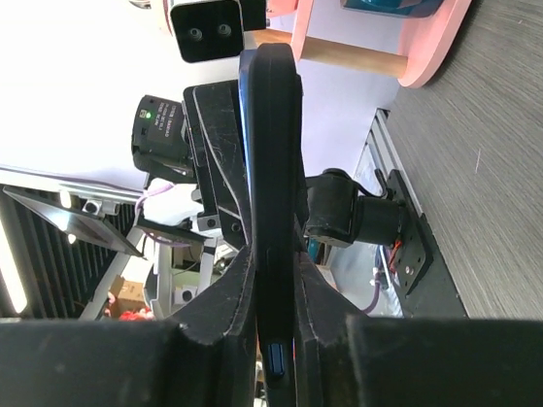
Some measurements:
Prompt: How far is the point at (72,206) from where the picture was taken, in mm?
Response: The point at (72,206) sits about 844 millimeters away.

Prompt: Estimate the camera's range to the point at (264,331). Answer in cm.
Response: The depth is 11.0 centimeters.

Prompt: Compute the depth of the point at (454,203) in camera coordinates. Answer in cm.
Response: Its depth is about 38.7 centimeters.

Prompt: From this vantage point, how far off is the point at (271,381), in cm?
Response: Depth: 11.6 centimeters.

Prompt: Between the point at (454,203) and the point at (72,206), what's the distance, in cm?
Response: Close to 77.5 centimeters.

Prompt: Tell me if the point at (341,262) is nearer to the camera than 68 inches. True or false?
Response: True.

